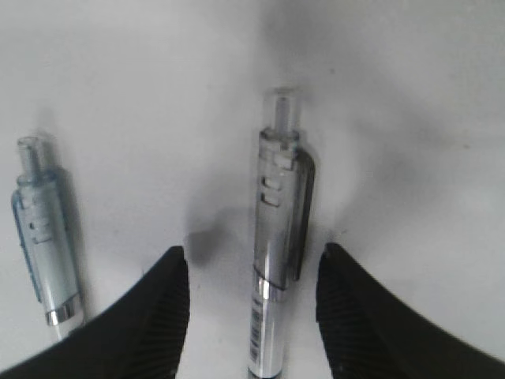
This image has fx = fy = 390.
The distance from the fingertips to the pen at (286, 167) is 3 cm.
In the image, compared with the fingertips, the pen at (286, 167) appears higher.
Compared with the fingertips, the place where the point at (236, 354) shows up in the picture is lower.
